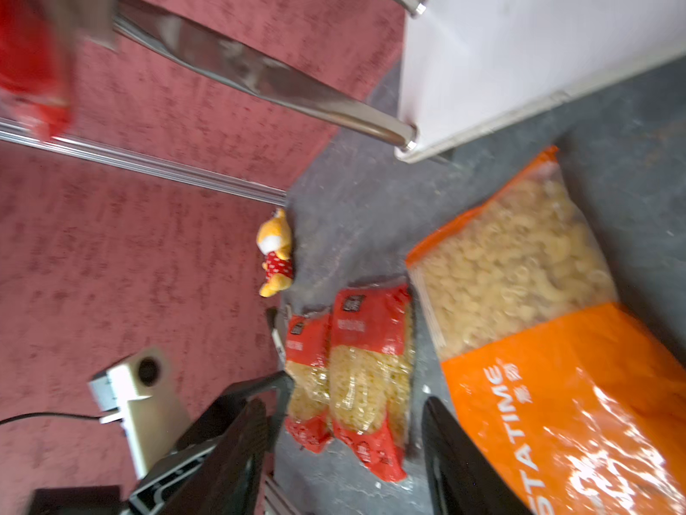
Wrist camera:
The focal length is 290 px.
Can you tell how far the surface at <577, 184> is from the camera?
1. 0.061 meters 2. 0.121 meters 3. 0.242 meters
3
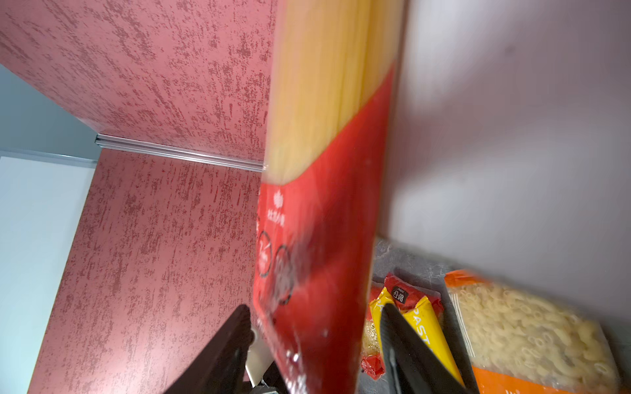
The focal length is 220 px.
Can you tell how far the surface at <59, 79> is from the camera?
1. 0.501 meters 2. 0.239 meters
1
